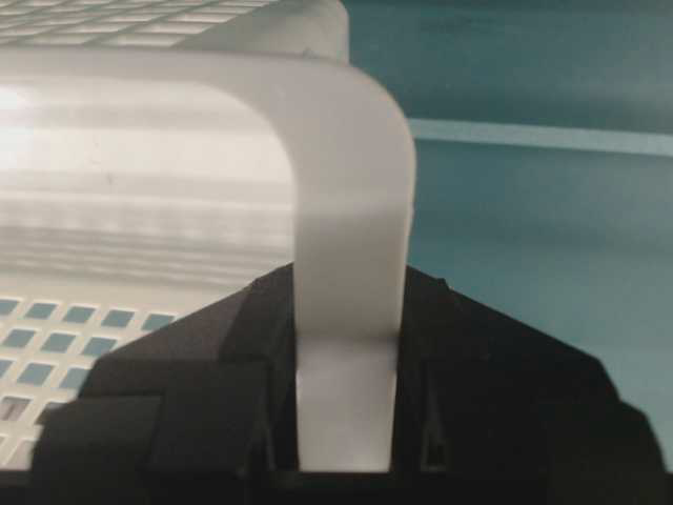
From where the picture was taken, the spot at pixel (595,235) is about 43 cm away.
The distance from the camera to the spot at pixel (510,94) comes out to 39 cm.
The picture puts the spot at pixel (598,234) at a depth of 43 cm.
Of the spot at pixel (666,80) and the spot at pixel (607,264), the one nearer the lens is the spot at pixel (666,80).
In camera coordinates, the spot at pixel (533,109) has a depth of 39 cm.
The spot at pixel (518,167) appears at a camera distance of 41 cm.
